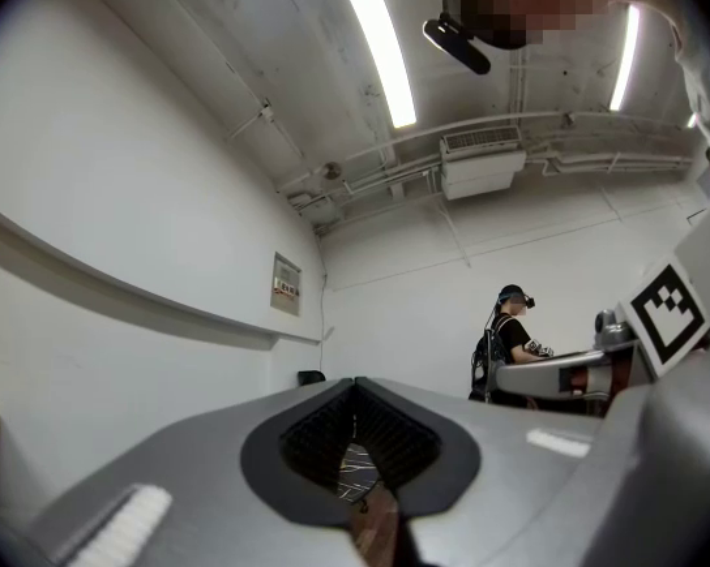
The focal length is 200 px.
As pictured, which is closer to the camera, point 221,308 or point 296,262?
point 221,308

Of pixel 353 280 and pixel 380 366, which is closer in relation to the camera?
pixel 380 366

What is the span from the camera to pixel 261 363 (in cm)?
144.3

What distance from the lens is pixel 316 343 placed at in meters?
2.136

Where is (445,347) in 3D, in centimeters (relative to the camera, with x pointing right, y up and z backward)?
(88.4, -62.1, -177.3)

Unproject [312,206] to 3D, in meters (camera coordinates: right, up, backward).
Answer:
(-0.517, 0.953, -2.280)

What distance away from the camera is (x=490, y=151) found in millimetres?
1564

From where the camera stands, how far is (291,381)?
1574 millimetres

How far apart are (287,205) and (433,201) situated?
6.062 ft

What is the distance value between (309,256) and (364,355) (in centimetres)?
133.9

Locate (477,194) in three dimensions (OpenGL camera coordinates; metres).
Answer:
(1.602, 1.152, -2.216)

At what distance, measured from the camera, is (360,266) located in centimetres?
241.8

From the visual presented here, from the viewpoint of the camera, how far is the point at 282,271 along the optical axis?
183.2 cm

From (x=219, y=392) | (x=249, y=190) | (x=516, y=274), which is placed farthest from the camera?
(x=516, y=274)

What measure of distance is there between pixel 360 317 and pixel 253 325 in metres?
1.199

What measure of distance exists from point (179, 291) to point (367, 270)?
1.900 meters

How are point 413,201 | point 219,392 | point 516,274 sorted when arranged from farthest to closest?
point 413,201 → point 516,274 → point 219,392

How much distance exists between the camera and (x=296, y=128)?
5.115 ft

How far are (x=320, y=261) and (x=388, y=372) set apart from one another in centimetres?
163.2

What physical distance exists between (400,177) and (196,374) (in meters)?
2.599

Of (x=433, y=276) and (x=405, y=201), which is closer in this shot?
(x=433, y=276)

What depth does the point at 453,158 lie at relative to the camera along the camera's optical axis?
1.661m

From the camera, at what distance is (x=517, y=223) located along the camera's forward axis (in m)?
1.909
